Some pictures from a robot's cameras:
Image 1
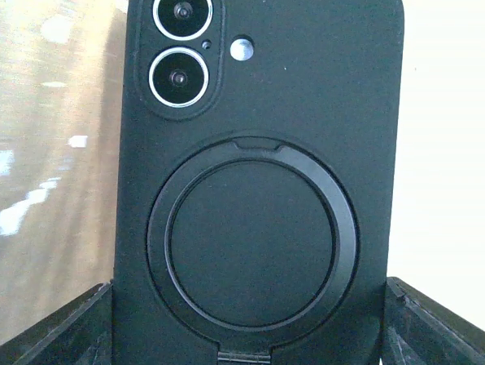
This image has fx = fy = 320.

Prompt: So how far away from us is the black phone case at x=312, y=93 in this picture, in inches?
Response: Close to 3.2 inches.

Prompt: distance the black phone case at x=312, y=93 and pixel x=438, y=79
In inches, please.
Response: About 2.6 inches.

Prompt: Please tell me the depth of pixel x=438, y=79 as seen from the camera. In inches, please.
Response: 4.6 inches or so.

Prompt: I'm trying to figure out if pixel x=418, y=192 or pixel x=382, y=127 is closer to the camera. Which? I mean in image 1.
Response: I'd say pixel x=382, y=127.

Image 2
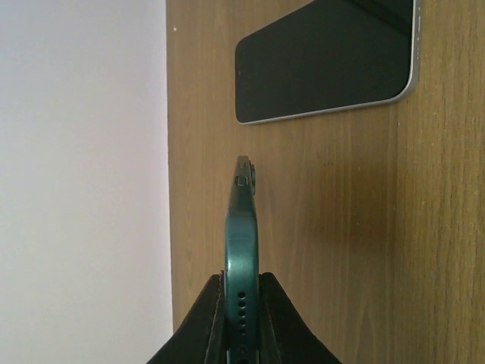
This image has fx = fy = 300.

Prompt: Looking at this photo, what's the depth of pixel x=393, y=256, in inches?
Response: About 6.3 inches from the camera.

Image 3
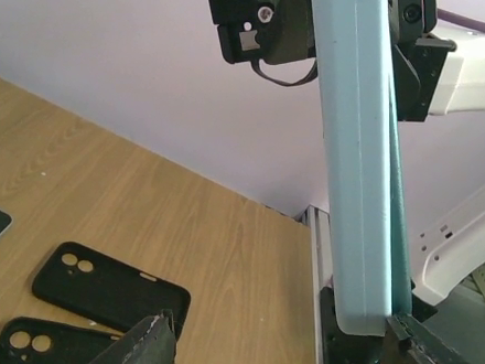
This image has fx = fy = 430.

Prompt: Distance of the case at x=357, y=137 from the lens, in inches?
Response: Approximately 3.2 inches.

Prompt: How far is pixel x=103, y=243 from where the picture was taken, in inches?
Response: About 20.0 inches from the camera.

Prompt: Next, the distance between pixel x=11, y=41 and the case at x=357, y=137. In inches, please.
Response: roughly 29.8 inches

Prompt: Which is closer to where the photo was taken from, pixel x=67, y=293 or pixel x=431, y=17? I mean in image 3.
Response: Looks like pixel x=431, y=17.

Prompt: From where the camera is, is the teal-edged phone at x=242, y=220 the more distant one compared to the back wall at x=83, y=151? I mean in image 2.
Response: no

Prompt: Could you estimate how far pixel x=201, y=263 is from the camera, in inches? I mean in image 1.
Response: Roughly 3.2 inches.

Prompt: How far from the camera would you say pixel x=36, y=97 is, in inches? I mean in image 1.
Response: Close to 4.3 inches.

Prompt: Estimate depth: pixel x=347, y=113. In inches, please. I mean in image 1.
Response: Somewhere near 3.2 inches.

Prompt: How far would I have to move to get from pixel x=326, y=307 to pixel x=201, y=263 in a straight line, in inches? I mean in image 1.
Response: Around 1.3 inches.

